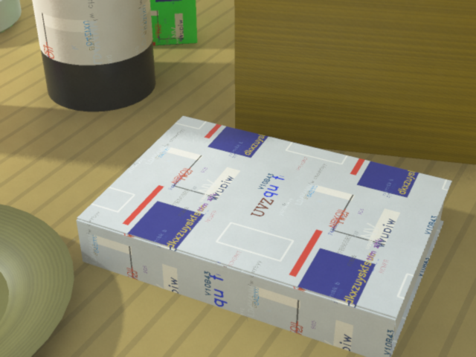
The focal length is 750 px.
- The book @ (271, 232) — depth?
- 411 mm
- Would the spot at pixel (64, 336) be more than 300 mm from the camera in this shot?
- yes
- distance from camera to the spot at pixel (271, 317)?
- 394 mm
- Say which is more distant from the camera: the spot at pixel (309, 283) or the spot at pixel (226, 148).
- the spot at pixel (226, 148)
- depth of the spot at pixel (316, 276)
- 382 mm
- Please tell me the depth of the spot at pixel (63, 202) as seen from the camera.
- 486 mm
